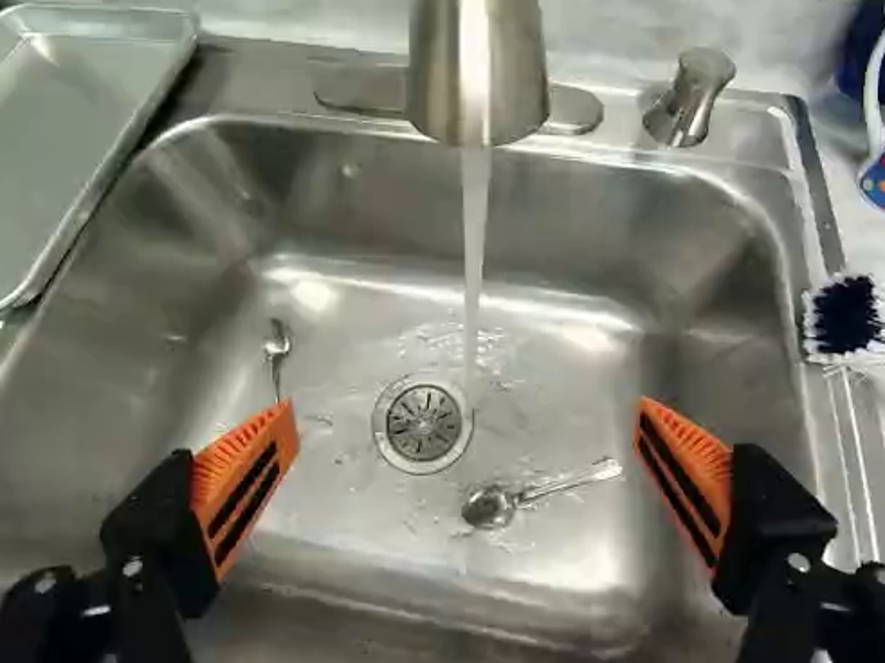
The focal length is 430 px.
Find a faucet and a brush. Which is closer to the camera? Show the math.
Faucet: pixel (478, 85), depth ≈ 14.0 cm
Brush: pixel (864, 325), depth ≈ 25.0 cm
Compare the depths: 14.0 < 25.0
Closer to the camera: faucet
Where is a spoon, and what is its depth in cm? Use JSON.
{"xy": [491, 508], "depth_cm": 44.9}
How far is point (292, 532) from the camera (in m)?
0.445
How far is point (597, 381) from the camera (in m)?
0.489
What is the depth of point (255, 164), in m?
0.422
